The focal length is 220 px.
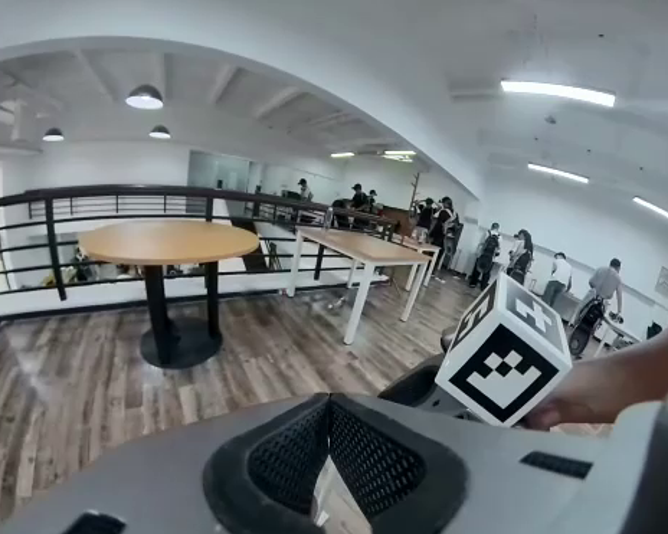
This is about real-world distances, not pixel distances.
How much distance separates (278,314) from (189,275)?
3.248 ft

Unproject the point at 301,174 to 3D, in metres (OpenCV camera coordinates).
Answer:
(-0.890, -2.595, 5.894)

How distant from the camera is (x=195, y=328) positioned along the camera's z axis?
4.523ft

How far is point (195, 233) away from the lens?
3.610 ft

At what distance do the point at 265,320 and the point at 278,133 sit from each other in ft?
20.60

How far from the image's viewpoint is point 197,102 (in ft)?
15.34

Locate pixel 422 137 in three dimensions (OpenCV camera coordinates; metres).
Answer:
(1.299, -1.924, 2.895)

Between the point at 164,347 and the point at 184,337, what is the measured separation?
288mm

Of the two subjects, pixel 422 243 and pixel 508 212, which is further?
pixel 508 212

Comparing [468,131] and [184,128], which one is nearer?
[468,131]

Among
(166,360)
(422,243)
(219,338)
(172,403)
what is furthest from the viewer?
(422,243)

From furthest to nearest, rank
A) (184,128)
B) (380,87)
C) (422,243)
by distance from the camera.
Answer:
(184,128)
(422,243)
(380,87)

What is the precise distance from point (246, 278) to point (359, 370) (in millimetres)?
1519

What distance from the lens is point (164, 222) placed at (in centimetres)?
127.4

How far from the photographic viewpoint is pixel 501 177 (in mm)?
4490

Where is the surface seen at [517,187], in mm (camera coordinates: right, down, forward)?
(4343, -1962, 4241)

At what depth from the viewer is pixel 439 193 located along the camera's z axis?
5652mm

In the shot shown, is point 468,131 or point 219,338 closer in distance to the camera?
point 219,338

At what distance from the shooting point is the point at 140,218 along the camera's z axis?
1386mm

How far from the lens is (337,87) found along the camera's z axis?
6.143 feet

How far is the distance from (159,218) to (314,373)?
1.69 m

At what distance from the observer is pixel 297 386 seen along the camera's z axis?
1155 mm

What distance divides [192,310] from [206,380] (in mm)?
804
